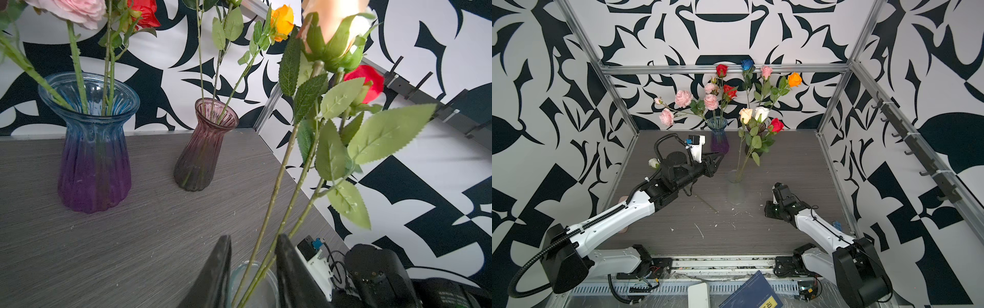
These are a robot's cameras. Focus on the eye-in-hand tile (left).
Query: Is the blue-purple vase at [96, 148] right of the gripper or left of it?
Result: I'm going with left.
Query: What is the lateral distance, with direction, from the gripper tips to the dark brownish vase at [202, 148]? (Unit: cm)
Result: It's 10.9 cm left.
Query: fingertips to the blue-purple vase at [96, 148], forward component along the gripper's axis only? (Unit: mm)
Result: Close to 175 mm.
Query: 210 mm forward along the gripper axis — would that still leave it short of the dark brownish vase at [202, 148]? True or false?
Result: True
